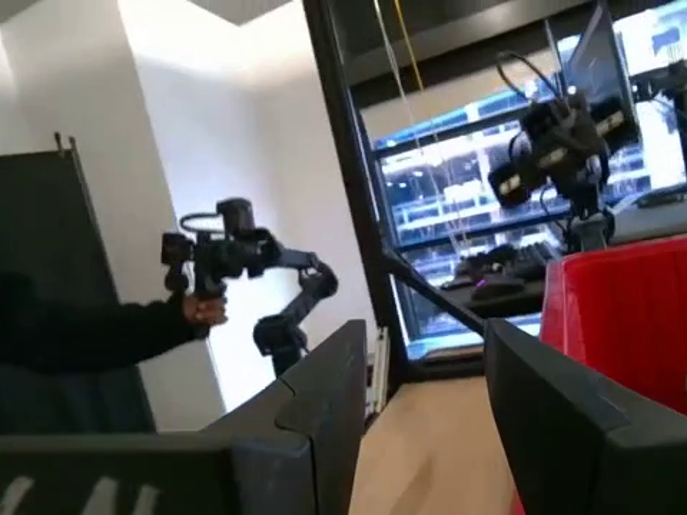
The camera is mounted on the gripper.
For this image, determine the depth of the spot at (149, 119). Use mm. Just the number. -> 2342
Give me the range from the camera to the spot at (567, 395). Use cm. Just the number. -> 6.7
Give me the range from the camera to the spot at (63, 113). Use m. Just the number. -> 2.464
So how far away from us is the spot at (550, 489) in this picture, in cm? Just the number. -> 7.3
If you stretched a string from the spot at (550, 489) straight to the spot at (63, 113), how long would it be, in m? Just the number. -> 2.891
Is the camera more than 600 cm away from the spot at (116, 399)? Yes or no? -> No
